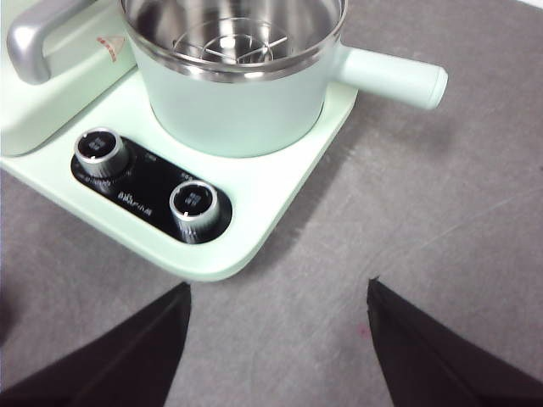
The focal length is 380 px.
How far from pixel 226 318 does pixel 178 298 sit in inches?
8.01

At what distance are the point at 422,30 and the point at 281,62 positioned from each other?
0.354 metres

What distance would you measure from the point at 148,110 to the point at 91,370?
287mm

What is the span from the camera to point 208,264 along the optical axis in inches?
10.37

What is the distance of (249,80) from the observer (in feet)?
0.787

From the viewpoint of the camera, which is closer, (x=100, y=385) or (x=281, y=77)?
(x=100, y=385)

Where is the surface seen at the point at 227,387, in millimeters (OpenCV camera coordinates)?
(-36, 133, 276)

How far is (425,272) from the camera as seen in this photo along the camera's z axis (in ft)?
1.088

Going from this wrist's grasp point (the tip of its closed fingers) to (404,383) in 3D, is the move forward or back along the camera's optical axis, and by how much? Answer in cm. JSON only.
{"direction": "back", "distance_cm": 2.9}

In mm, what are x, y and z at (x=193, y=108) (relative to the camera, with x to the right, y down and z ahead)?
(-59, -65, 267)

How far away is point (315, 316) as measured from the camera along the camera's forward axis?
30.6 cm

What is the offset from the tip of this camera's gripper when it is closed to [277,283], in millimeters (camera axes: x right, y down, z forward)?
(-2, 38, 194)

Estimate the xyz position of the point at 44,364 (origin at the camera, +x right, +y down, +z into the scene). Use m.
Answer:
(-0.168, 0.117, 0.275)

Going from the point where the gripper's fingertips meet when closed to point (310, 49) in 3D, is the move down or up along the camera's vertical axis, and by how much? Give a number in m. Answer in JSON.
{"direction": "up", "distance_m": 0.127}

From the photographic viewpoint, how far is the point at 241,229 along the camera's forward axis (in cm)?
27.8

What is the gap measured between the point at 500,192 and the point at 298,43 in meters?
0.244

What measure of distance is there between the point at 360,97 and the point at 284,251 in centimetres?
21.1

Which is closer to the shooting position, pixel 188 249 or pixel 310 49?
pixel 310 49

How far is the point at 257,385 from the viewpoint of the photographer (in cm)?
27.8

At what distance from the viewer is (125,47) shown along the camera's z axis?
0.329 m

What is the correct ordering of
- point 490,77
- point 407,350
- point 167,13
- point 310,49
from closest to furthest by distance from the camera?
1. point 407,350
2. point 310,49
3. point 167,13
4. point 490,77

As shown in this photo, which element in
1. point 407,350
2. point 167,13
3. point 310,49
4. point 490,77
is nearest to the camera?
point 407,350

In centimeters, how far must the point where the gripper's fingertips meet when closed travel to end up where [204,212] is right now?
14.9

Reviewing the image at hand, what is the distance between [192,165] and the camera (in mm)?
303

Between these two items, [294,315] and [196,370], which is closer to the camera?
[196,370]

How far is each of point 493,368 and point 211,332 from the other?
0.817ft

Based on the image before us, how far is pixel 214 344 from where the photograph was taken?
11.42 inches
